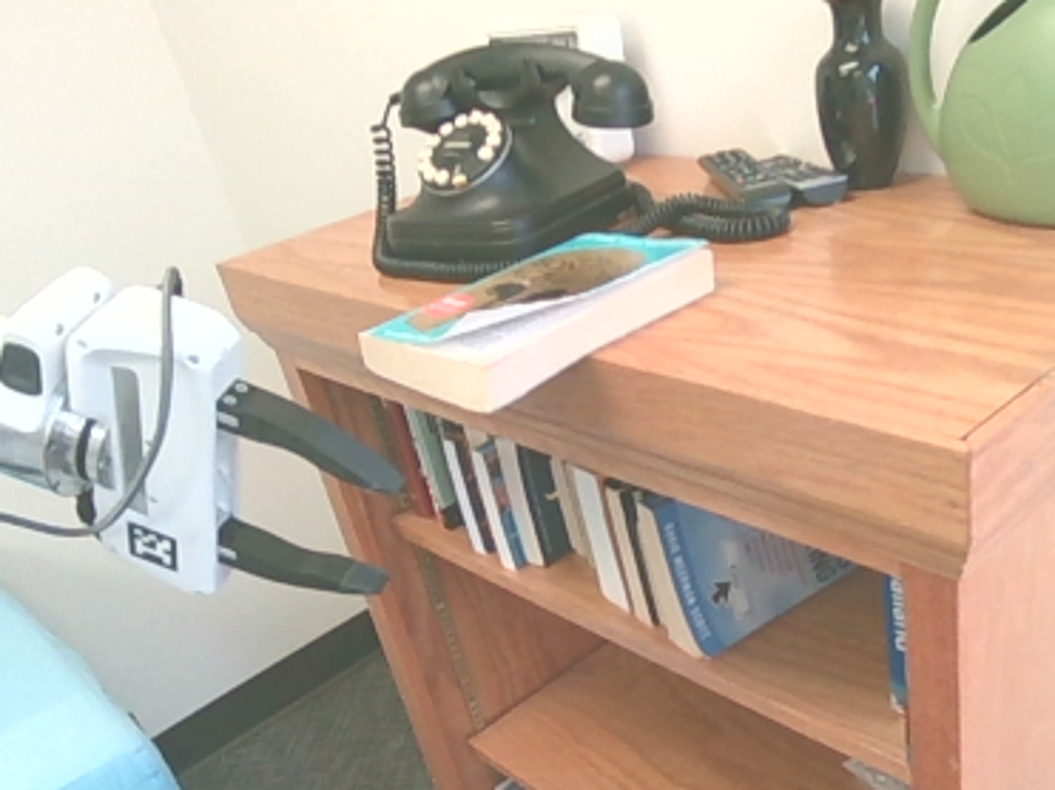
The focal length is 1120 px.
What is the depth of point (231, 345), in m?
0.580
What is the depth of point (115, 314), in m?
0.559
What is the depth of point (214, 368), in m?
0.570
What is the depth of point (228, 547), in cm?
66.3
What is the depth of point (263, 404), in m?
0.596
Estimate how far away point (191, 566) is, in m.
0.672
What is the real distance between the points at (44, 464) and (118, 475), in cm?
4.1
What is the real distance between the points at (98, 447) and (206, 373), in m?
0.093
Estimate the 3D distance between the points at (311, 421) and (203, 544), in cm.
11.6
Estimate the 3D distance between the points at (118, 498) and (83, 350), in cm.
11.1
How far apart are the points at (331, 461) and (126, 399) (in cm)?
11.3
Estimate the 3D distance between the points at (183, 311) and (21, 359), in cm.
8.4
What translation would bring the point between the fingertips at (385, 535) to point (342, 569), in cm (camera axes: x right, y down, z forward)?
-3.2, 2.0, 2.5
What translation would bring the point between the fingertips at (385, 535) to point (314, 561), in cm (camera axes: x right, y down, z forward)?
-4.8, 1.5, 2.3
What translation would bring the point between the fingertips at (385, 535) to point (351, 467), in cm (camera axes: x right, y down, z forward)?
-0.7, -3.6, -4.3
